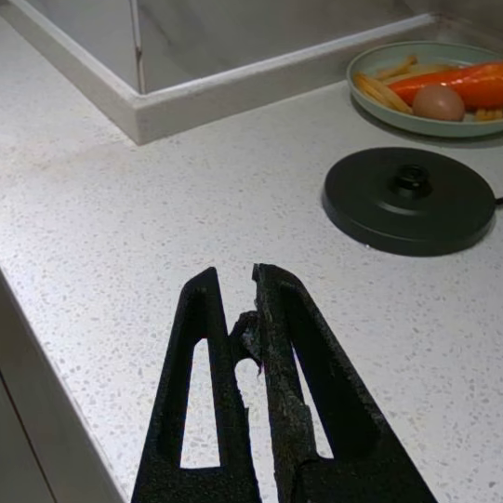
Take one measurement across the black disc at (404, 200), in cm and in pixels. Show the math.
Actual size ≈ 14.1 cm
Edge pixels: (324, 185), (493, 217)
Size in the image = √((493 - 324)² + (217 - 185)²) = 172 px
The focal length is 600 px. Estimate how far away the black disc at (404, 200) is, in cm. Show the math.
Depth = focal length × actual size / size in the image = 600 × 14.1 / 172 = 49.2 cm
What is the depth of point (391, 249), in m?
0.481
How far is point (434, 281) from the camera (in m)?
0.459
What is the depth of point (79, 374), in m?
0.402
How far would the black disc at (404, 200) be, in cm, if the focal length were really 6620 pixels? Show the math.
Depth = focal length × actual size / size in the image = 6620 × 14.1 / 172 = 542.7 cm
